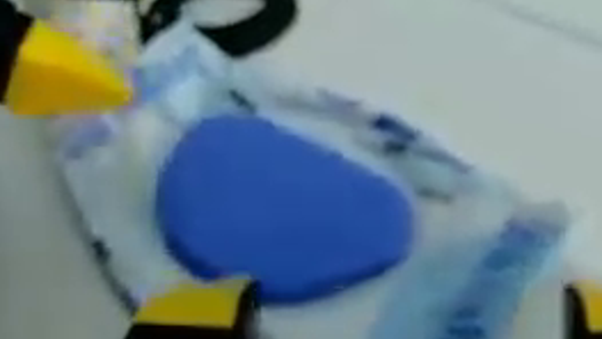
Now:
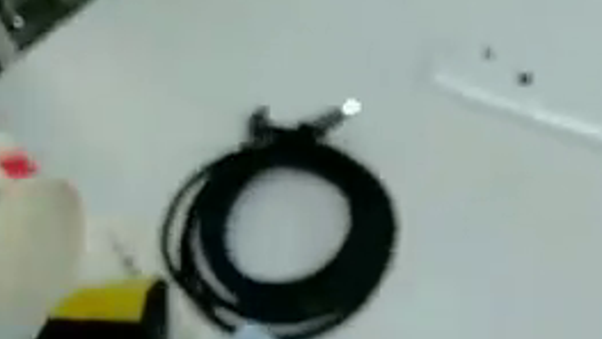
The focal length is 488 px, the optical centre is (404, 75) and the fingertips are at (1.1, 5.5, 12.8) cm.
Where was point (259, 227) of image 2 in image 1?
[200, 5]
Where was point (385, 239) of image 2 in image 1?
[287, 12]
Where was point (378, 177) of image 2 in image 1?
out of view
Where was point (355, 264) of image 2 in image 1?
[263, 21]
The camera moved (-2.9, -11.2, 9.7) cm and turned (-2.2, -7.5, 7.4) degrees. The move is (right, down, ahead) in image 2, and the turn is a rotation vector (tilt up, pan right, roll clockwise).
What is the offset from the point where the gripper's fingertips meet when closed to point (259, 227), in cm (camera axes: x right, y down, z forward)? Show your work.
In image 1: (200, 5)
Lens distortion: significant, but it mostly cancels in the depth
With the camera's turn undone = (200, 5) rotated by (2.2, 7.5, -7.4) degrees = (263, 11)
Shift in y = 11 - 227 = -216 px
Pixels from centre = 11 - 75 = -64 px
Depth = (focal length * move down - pixels from centre * move ahead) / shift = (488 * (-11.2) - (-64) * 9.7) / (-216) = (-5465.6 - (-620.8)) / (-216) = -4844.8 / (-216) = 22.4 cm
Right of the camera ~ -7.2 cm
Down from the camera ~ 7.6 cm
From the fingertips = (right, down, depth) - fingertips = (-7.2, 7.6, 22.4) - (1.1, 5.5, 12.8) = (-8.3, 2.1, 9.6) cm
Between the fingers? no
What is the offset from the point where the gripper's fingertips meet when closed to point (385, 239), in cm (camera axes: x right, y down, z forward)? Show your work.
In image 1: (287, 12)
Lens distortion: small
With the camera's turn undone = (287, 12) rotated by (2.2, 7.5, -7.4) degrees = (344, 6)
Shift in y = 6 - 239 = -233 px
Pixels from centre = 6 - 75 = -69 px
Depth = (focal length * move down - pixels from centre * move ahead) / shift = (488 * (-11.2) - (-69) * 9.7) / (-233) = (-5465.6 - (-669.3)) / (-233) = -4796.3 / (-233) = 20.6 cm
Right of the camera ~ -0.8 cm
Down from the camera ~ 7.2 cm
From the fingertips = (right, down, depth) - fingertips = (-0.8, 7.2, 20.6) - (1.1, 5.5, 12.8) = (-1.9, 1.7, 7.8) cm
Between the fingers? no
